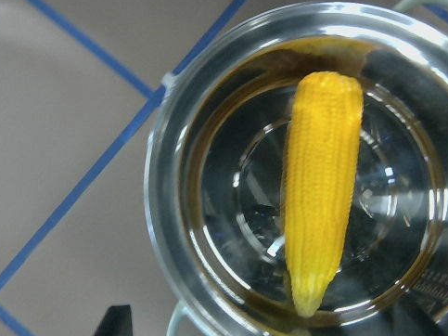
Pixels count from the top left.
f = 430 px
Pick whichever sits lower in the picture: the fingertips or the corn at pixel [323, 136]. In the picture, the fingertips appear lower than the corn at pixel [323, 136].
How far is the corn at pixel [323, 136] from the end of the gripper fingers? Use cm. I'd put it at 16 cm.
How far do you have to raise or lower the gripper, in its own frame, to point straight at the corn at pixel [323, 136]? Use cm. The gripper should go 6 cm up.
